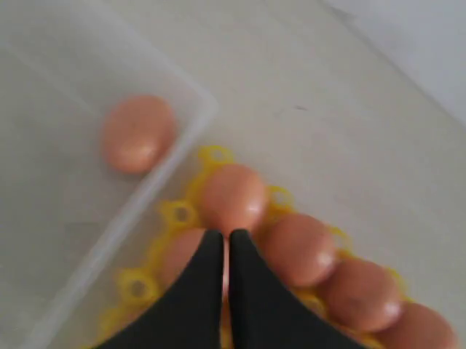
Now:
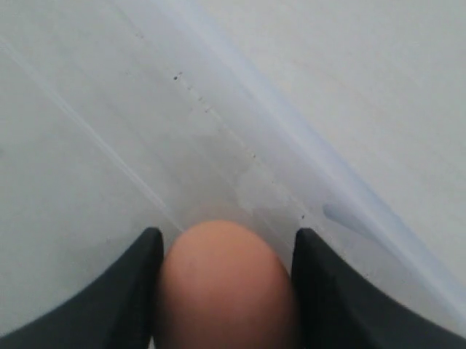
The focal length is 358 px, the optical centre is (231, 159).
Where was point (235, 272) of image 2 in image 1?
[133, 104]
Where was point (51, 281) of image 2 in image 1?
[30, 142]
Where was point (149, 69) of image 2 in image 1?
[83, 41]
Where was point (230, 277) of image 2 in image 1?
[131, 105]
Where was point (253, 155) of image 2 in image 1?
[141, 85]
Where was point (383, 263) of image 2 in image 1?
[208, 137]
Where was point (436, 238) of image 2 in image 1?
[232, 126]
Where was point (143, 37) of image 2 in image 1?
[80, 26]
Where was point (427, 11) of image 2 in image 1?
[220, 27]
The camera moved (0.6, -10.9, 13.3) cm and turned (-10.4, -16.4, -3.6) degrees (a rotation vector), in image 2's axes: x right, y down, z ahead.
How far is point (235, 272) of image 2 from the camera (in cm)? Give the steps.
Same point in image 1: (133, 104)
Lens distortion: small
Without the rotation = (133, 104) rotated by (10.4, 16.4, 3.6) degrees = (242, 35)
Parallax in y = 35 - 272 = -237 px
Pixels from centre = 35 - 159 = -124 px
Depth = (focal length * move down - pixels from centre * move ahead) / parallax = (358 * (-10.9) - (-124) * 13.3) / (-237) = (-3902.2 - (-1649.2)) / (-237) = -2253 / (-237) = 9.5 cm
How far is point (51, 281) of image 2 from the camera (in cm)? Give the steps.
Same point in image 1: (30, 142)
Lens distortion: small
Without the rotation = (30, 142) rotated by (10.4, 16.4, 3.6) degrees = (149, 72)
Parallax in y = 72 - 281 = -209 px
Pixels from centre = 72 - 159 = -87 px
Depth = (focal length * move down - pixels from centre * move ahead) / parallax = (358 * (-10.9) - (-87) * 13.3) / (-209) = (-3902.2 - (-1157.1)) / (-209) = -2745.1 / (-209) = 13.1 cm
